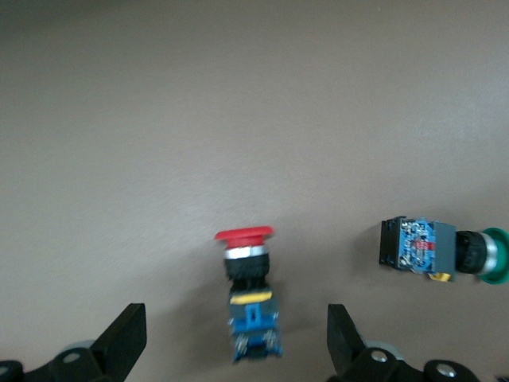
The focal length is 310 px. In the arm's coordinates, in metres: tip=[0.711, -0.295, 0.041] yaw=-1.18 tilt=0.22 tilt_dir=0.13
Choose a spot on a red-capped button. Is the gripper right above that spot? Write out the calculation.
Red-capped button: at (247, 298)
Where the gripper would land: (237, 303)
Error right in the image ≈ 0.006 m
Error up in the image ≈ 0.002 m
Image right, in the arm's axes = (cos(yaw), sin(yaw)) = (cos(-1.18), sin(-1.18)) = (0.381, -0.925)
Image up, in the arm's axes = (-sin(yaw), cos(yaw)) = (0.925, 0.381)
Move = error right × image right + error up × image up = 0.006 × (0.381, -0.925) + 0.002 × (0.925, 0.381) = (0.004, -0.005) m
Goal = tip + move = (0.711, -0.295) + (0.004, -0.005) = (0.715, -0.300) m
Length of the move = √(0.004² + (-0.005)²) = 0.006 m
Lined up (within 0.02 m)? 0.006 < 0.02, so yes
